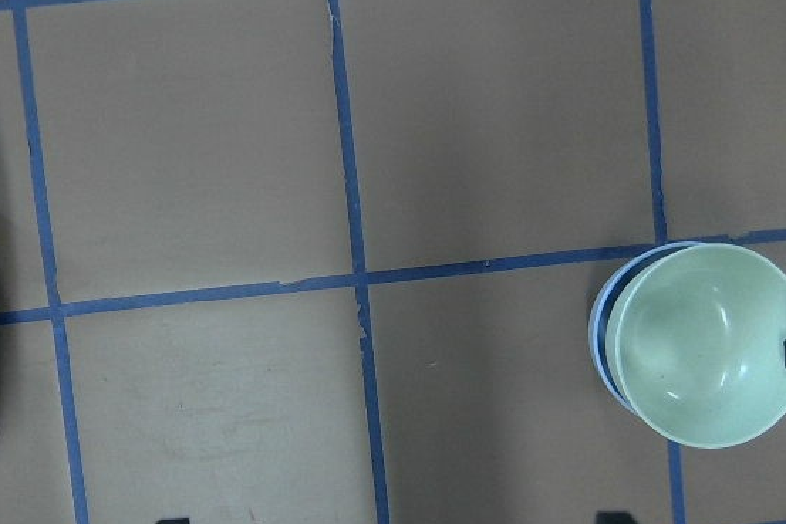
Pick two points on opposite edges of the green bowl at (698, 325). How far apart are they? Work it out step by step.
True span ≈ 14.6 cm
Opposite edges: (697, 246), (697, 446)
Span in the image = 446 − 246 = 200 px
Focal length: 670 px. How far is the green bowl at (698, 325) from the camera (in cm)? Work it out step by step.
Distance = focal length × true span ÷ span in the image = 670 × 14.6 ÷ 200 = 48.9 cm
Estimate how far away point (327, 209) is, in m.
0.52
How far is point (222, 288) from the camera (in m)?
0.52
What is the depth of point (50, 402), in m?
0.53
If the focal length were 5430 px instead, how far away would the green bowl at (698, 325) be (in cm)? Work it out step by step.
Distance = focal length × true span ÷ span in the image = 5430 × 14.6 ÷ 200 = 396.4 cm
